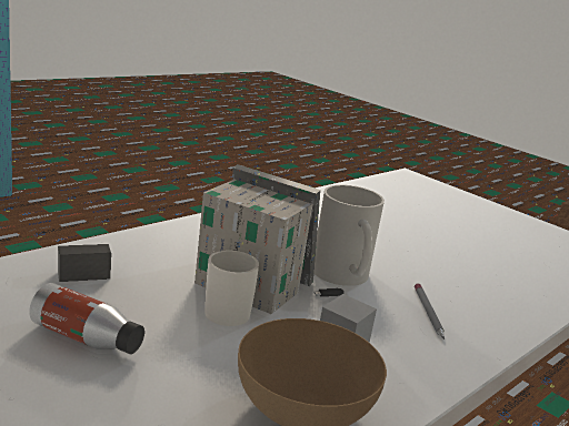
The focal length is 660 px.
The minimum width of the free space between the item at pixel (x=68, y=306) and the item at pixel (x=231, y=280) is 9 centimetres.
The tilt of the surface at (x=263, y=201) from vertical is 90 deg.
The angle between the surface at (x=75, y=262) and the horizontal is 90 deg.
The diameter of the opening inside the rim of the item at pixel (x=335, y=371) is 13 centimetres.
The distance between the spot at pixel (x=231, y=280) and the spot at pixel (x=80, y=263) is 19 centimetres.
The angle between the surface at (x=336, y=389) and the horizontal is 37 deg.
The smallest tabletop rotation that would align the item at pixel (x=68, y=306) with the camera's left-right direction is 24 deg.
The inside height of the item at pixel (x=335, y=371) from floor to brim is 6 centimetres.
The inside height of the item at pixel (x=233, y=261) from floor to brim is 6 centimetres.
